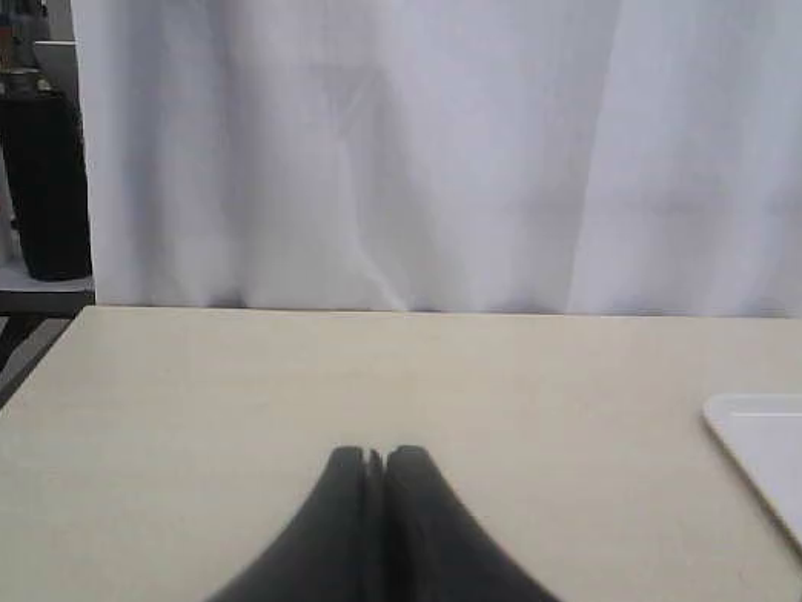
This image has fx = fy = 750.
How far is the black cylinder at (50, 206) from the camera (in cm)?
77.4
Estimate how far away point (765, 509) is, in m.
0.472
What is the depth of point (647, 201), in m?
0.661
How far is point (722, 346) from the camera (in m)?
0.671
